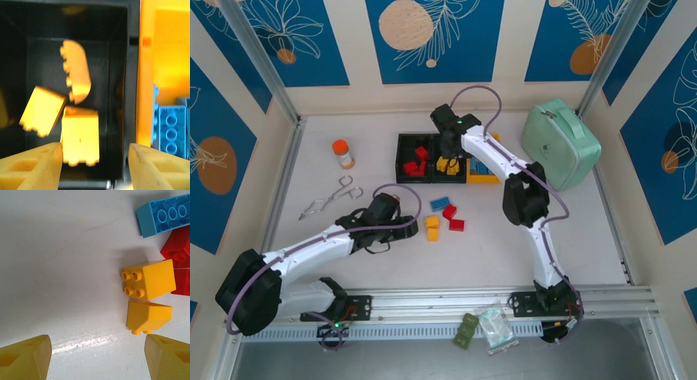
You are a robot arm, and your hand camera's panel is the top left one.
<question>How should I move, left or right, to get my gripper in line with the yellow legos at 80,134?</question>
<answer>left</answer>
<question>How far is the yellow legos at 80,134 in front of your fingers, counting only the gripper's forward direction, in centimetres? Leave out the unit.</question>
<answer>3.7</answer>
